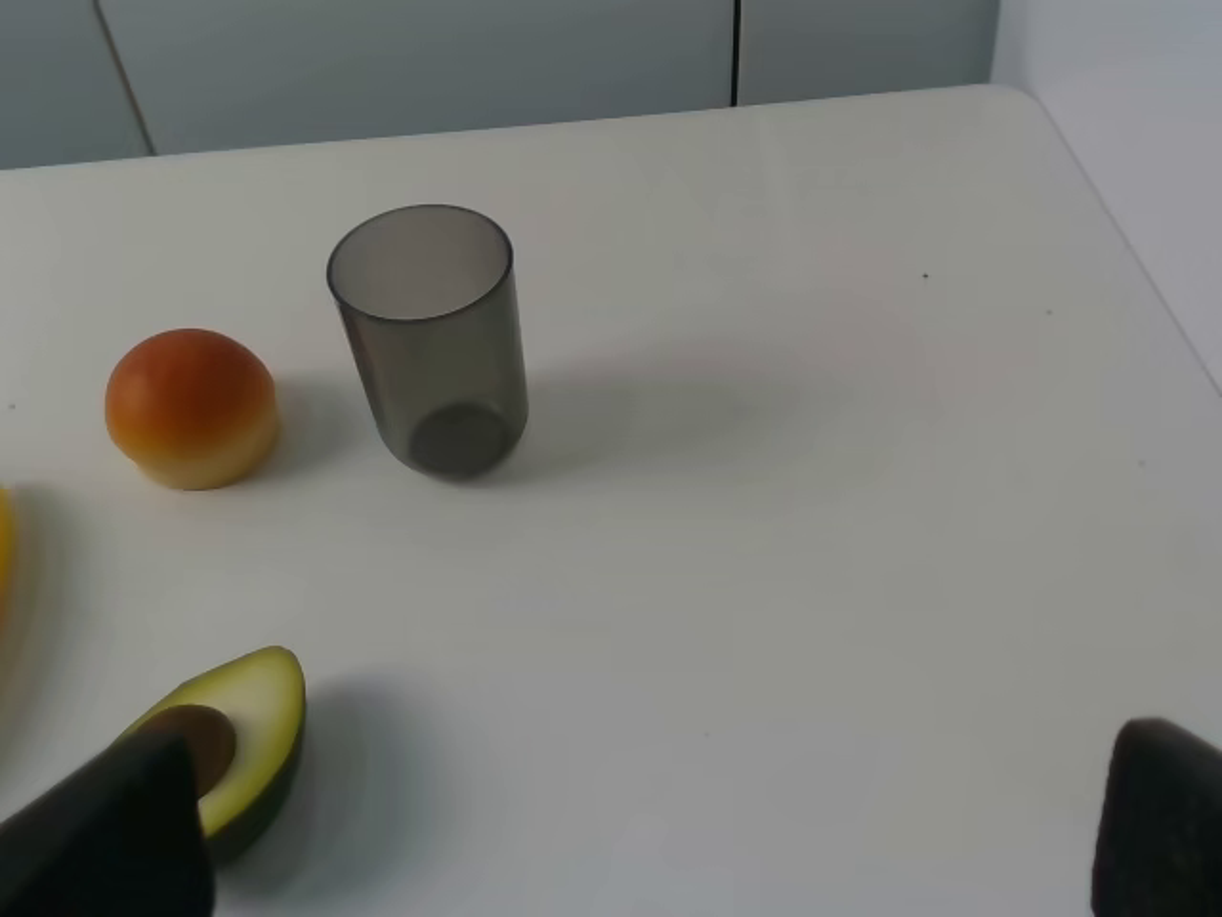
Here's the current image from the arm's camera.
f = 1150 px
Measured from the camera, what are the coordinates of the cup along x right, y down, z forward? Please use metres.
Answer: (-0.063, -0.044, 0.406)
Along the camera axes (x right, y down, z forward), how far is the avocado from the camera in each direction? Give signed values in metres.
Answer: (-0.117, 0.086, 0.371)
